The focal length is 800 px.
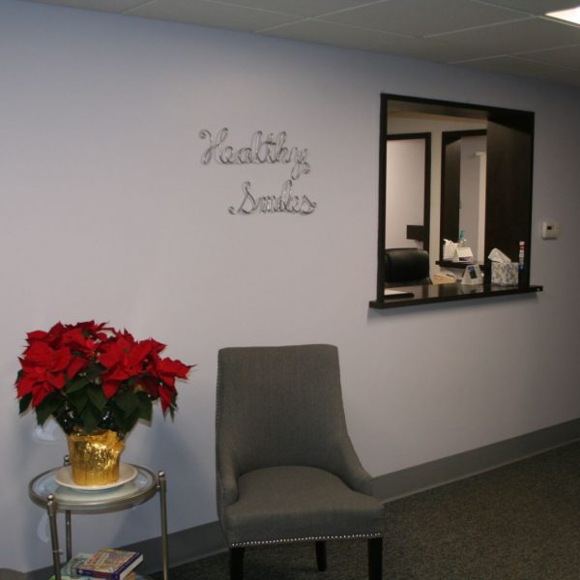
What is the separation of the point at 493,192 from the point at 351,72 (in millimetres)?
1636

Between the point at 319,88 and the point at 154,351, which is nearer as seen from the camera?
the point at 154,351

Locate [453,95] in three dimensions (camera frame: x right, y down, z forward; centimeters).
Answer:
(89, -106, 436)

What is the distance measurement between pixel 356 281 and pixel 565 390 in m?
2.04

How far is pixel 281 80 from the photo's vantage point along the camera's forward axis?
3.63 m

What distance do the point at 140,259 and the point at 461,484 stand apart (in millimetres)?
2316

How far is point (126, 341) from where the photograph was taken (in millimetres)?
2602

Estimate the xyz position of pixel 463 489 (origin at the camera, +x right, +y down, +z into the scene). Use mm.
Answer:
(951, 1094, 4395)

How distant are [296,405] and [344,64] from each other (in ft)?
5.47

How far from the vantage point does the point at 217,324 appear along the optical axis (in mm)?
3539

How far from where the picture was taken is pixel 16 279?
2.98 metres

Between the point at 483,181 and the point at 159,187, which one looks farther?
the point at 483,181

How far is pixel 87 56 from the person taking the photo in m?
3.06

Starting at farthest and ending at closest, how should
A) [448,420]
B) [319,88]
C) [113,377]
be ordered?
[448,420] > [319,88] > [113,377]

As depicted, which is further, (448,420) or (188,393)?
(448,420)

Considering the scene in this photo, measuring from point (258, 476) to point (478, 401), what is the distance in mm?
1981

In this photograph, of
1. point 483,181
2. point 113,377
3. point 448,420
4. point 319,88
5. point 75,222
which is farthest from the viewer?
point 483,181

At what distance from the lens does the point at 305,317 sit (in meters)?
3.86

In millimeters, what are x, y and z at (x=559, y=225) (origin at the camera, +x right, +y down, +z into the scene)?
(1710, -408, 5094)

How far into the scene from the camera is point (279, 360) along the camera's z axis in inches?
131

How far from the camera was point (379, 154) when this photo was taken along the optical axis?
13.3 feet

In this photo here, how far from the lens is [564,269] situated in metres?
5.17

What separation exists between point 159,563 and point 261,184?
172 centimetres
